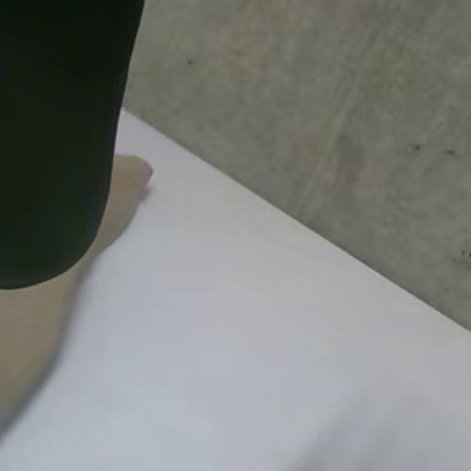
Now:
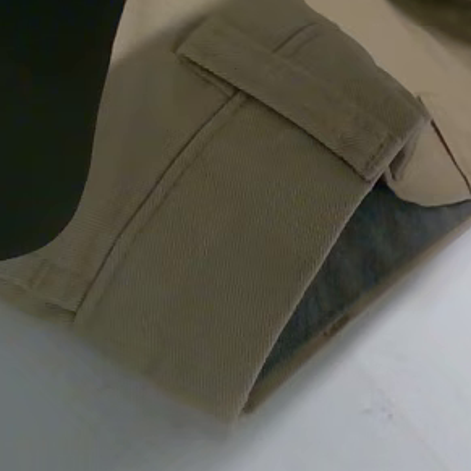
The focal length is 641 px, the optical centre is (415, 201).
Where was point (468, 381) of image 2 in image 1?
out of view
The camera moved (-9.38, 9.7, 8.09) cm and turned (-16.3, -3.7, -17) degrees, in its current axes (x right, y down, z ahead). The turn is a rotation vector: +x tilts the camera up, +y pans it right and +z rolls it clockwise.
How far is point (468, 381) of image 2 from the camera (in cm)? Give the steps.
Match in image 1: out of view, so can't triangulate
Depth ≈ 22.3 cm
